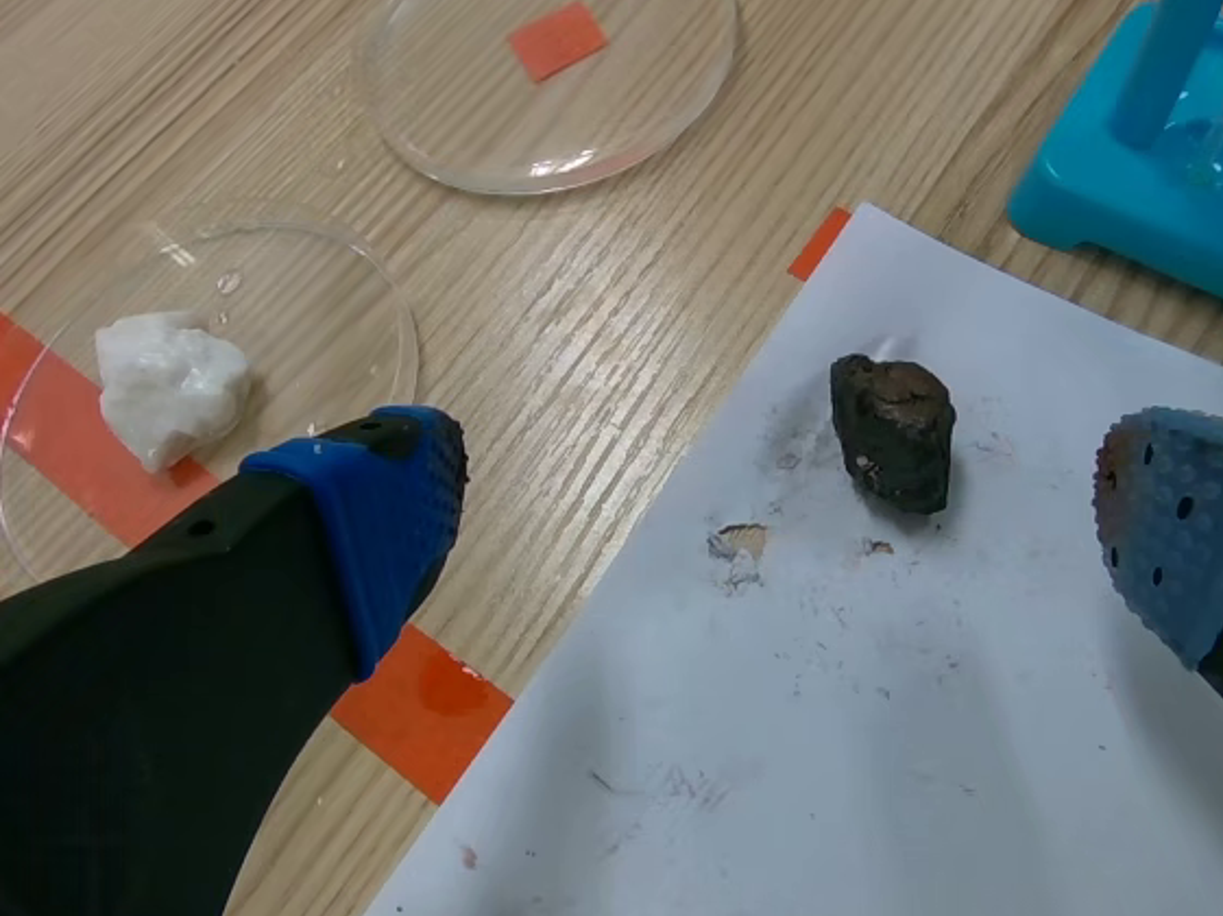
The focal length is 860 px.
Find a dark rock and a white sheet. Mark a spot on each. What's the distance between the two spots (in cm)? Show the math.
Dark rock: pixel (897, 432), depth ≈ 13.4 cm
White sheet: pixel (979, 779), depth ≈ 12.9 cm
Gap in the image plane ≈ 5.4 cm
Depth gap = 13.4 - 12.9 = 0.5 cm
Total distance = √(gap in the image plane² + depth gap²) = √(5.4² + 0.5²) = 5.4 cm
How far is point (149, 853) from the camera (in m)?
0.068
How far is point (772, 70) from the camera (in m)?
0.196
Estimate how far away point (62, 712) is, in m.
0.060
